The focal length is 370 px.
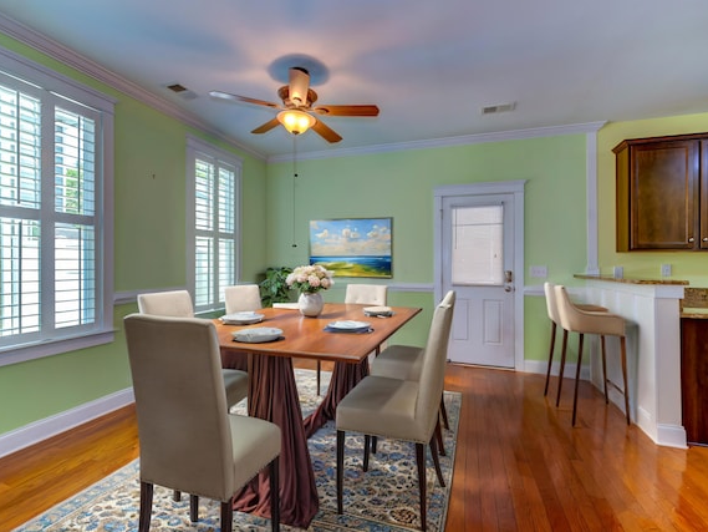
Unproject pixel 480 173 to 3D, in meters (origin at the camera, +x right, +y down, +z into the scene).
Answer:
(1.48, -1.08, 4.38)

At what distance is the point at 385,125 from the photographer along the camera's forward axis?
3.98 metres

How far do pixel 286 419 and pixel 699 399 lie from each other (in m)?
2.79

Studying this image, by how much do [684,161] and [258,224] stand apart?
4627 mm

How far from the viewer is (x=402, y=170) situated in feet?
15.3

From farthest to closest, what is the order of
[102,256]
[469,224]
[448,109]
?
1. [469,224]
2. [448,109]
3. [102,256]

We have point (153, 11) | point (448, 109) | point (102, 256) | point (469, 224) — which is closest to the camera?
point (153, 11)

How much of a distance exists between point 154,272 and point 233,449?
2.53m

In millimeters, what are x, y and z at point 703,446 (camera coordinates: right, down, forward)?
(2340, 1209, 2545)

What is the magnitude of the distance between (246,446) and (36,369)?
2025 mm

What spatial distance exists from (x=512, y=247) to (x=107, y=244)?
4.00 m

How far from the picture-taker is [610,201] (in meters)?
3.99

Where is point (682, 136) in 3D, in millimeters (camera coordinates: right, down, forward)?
(2954, -1166, 3414)

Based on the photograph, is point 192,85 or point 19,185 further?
point 192,85

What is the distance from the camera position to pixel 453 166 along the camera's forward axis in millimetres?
4482

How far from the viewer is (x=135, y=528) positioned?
5.47ft

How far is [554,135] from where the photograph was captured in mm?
4125

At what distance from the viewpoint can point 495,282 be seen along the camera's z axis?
4.31 meters

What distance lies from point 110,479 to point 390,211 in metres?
3.74

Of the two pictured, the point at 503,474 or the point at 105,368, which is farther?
the point at 105,368

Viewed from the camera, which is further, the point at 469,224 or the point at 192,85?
the point at 469,224

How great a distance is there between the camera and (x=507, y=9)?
2.16 metres

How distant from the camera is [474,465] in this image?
226cm
